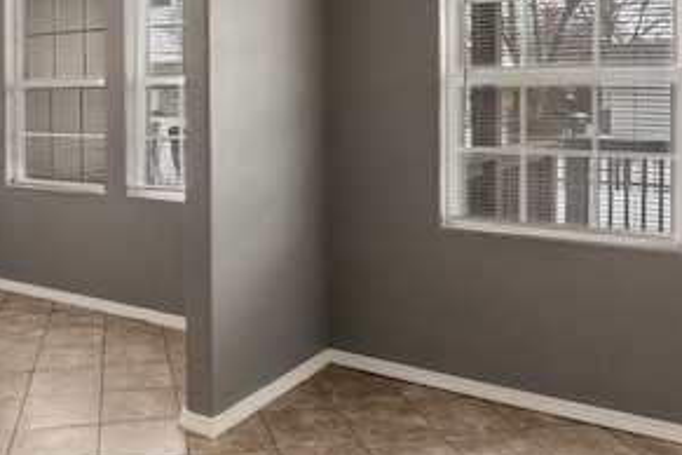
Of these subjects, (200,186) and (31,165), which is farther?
(31,165)

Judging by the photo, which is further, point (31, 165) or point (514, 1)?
point (31, 165)

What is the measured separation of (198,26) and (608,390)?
2.18m

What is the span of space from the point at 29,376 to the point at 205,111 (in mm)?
1627

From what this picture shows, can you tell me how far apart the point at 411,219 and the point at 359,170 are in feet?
1.13

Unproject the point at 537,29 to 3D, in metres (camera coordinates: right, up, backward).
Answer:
(0.83, 0.85, -3.16)

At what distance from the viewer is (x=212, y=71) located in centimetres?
278

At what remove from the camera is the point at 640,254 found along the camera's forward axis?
3.07m

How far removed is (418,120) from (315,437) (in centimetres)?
143

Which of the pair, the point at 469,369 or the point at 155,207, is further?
the point at 155,207

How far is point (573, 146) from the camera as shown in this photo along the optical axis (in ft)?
10.5

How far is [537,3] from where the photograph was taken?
315 cm

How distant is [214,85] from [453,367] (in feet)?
5.47

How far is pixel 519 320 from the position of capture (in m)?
3.32

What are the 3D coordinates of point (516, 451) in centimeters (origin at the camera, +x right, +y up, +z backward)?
(63, -80, -295)

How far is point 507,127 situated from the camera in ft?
10.8

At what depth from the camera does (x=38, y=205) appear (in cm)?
470

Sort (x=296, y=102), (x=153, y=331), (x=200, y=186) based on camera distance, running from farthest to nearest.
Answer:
(x=153, y=331)
(x=296, y=102)
(x=200, y=186)

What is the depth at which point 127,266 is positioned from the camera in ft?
14.4

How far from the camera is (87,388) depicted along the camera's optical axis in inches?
132

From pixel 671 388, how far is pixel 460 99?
1.40 meters

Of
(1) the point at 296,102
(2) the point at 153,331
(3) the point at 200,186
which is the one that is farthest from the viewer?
(2) the point at 153,331

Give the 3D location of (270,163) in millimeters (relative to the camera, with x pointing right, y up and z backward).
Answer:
(-317, 290, -3207)
